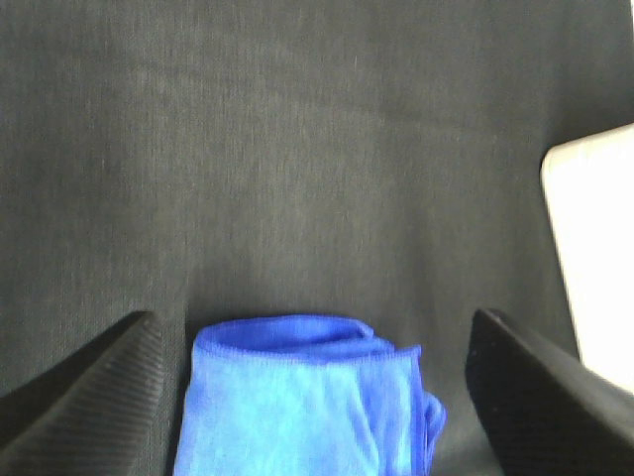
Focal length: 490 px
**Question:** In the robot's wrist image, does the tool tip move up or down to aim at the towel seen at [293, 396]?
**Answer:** Down

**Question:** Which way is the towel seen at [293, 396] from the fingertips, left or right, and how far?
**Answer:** Left by 0.4 in

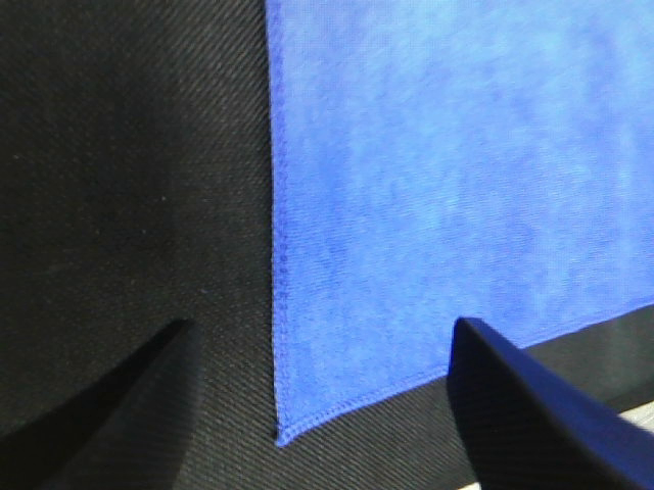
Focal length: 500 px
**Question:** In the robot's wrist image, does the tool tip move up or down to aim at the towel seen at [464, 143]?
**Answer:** Up

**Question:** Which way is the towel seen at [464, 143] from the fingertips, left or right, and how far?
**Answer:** Right by 2.3 in

